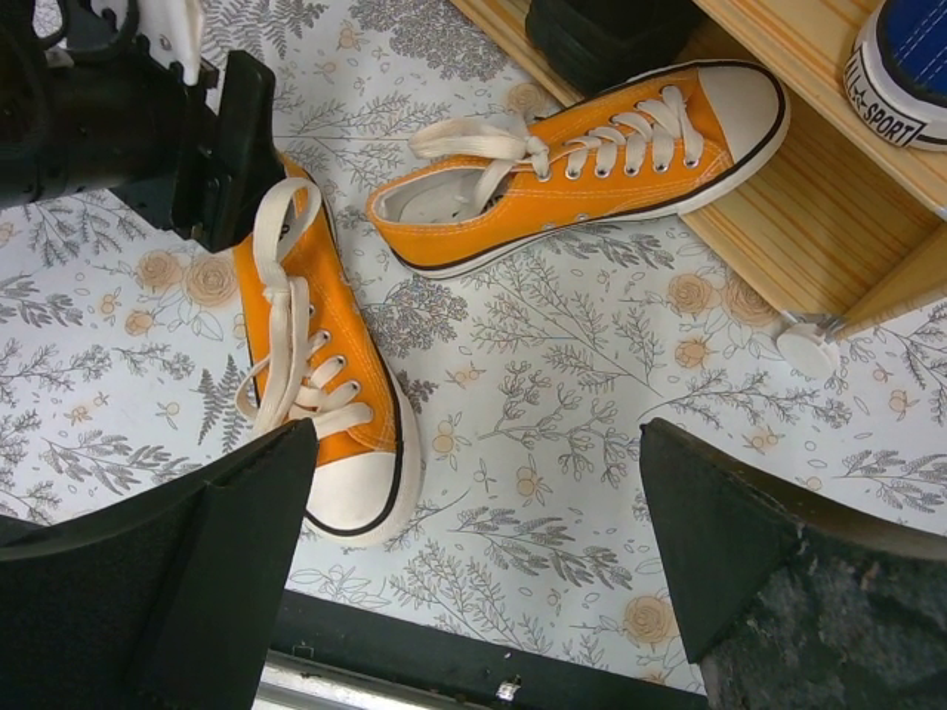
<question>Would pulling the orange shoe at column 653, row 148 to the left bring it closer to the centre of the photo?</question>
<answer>yes</answer>
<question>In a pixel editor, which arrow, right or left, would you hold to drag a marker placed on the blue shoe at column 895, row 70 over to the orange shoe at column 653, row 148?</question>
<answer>left</answer>
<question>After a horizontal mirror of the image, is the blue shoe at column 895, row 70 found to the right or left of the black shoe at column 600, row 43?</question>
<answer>left</answer>
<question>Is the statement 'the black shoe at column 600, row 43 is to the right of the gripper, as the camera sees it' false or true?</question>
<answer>true</answer>
